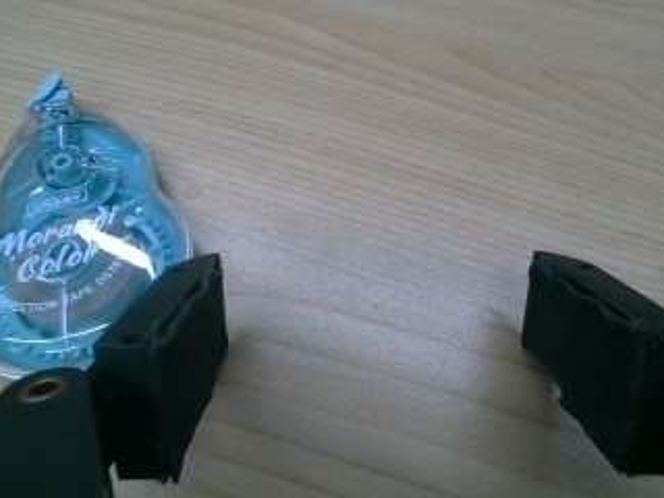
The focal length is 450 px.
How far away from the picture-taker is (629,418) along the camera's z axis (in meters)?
0.065

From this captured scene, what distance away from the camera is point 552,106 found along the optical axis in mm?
145

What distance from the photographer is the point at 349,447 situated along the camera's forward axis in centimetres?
9.6

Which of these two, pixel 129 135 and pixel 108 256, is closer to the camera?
pixel 108 256

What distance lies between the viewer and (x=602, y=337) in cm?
6.9

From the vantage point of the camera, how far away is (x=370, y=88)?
0.149 m

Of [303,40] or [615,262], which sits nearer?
[615,262]

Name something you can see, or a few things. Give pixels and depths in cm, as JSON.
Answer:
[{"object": "correction tape dispenser", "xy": [69, 258], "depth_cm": 9.9}]

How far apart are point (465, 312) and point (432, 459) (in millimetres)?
35

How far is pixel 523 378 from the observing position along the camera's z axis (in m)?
0.103

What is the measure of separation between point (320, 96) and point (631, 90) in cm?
10.4

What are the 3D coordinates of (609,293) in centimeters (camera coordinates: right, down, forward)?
(4.5, 0.7, 7.2)

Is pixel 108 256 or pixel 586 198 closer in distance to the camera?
pixel 108 256

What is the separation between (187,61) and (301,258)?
90 mm

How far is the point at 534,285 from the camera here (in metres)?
0.087

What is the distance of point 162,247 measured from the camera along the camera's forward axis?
10.8 cm

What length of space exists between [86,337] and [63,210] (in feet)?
0.104

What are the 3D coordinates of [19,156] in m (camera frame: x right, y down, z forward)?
(-0.081, -0.024, 0.117)
